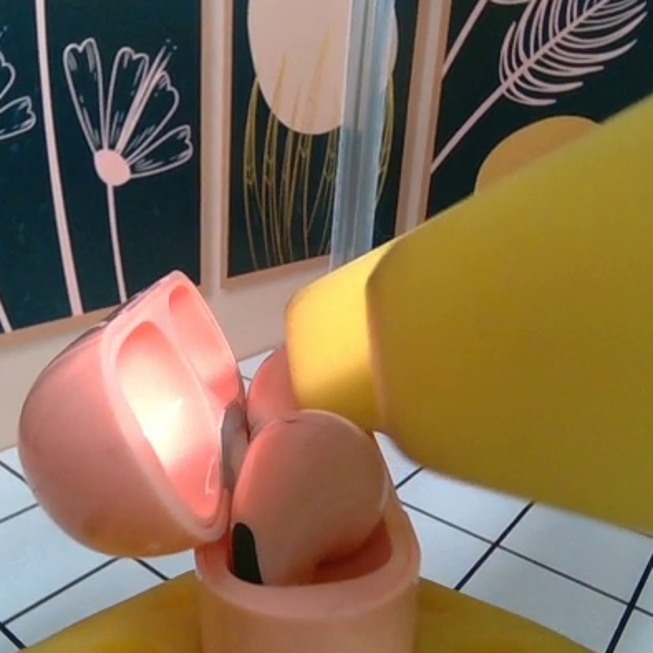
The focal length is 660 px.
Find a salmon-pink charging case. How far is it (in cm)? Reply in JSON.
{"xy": [125, 418], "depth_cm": 5.1}
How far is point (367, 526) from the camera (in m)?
0.068
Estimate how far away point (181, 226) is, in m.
0.702
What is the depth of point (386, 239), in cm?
91.3
